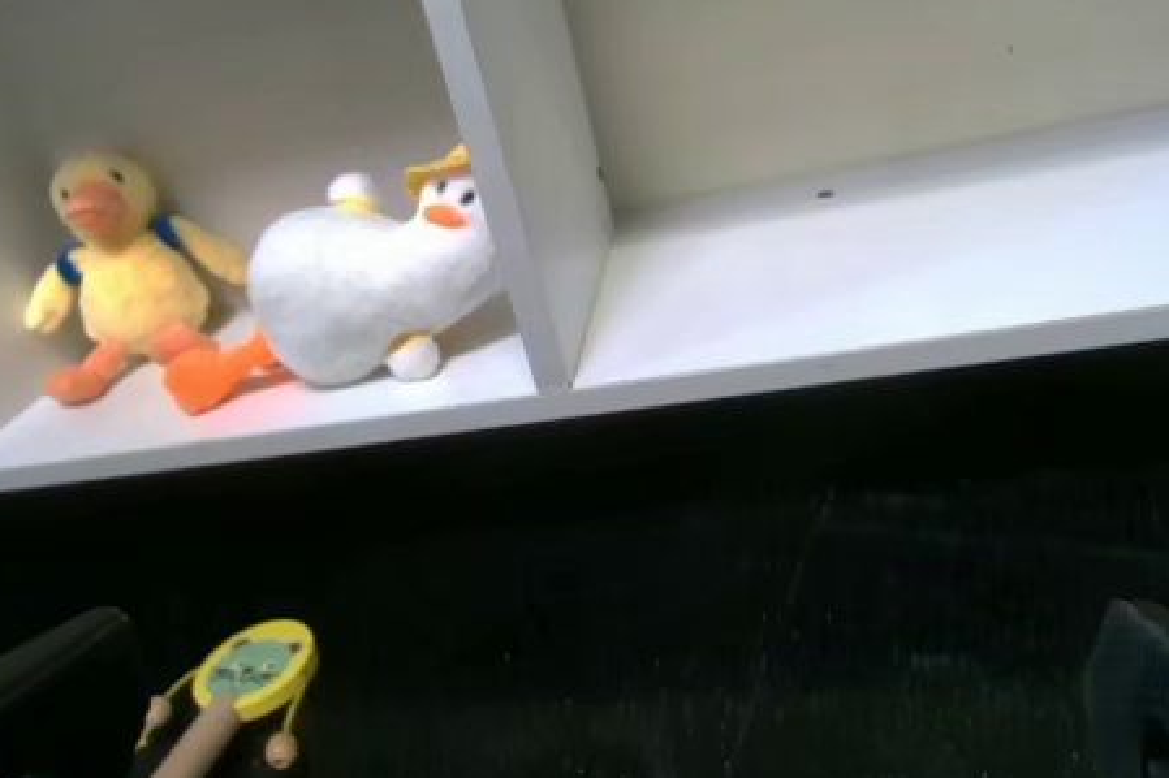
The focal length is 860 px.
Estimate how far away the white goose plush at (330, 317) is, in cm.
36.6
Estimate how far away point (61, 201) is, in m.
0.440
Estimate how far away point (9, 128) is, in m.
0.470
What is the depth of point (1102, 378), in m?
0.384
